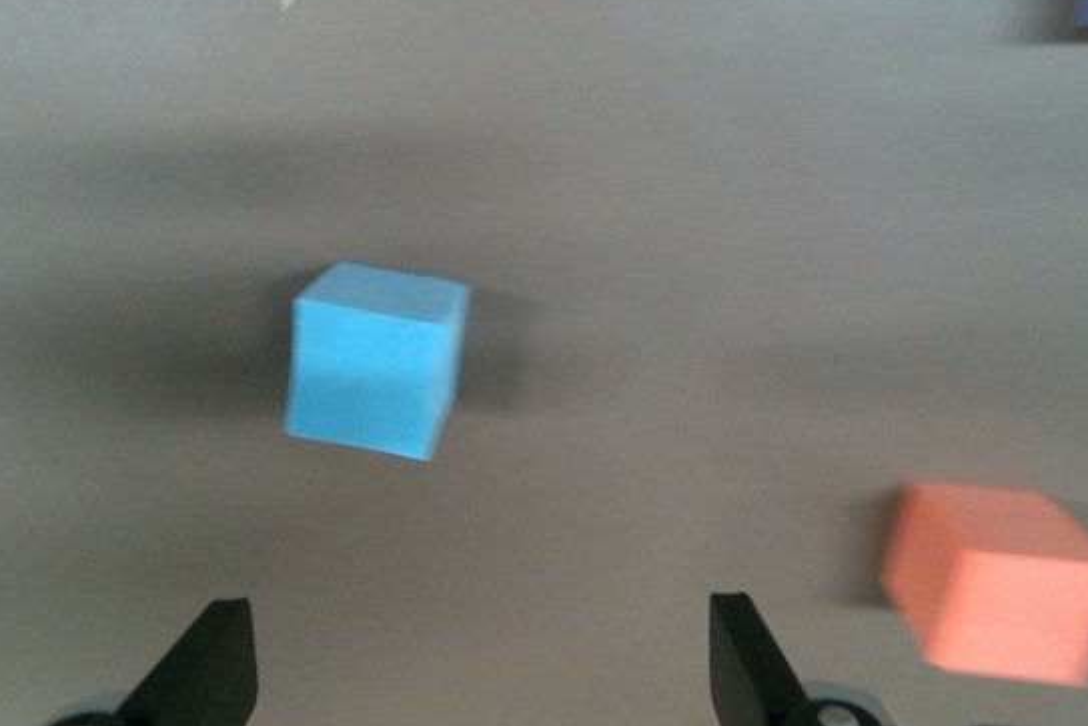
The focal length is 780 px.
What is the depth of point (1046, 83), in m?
0.31
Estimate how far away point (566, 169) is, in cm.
33.6
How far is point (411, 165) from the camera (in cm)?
34.0
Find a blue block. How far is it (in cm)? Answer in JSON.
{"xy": [375, 329], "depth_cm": 28.5}
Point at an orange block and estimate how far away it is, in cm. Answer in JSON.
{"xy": [1002, 586], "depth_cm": 32.1}
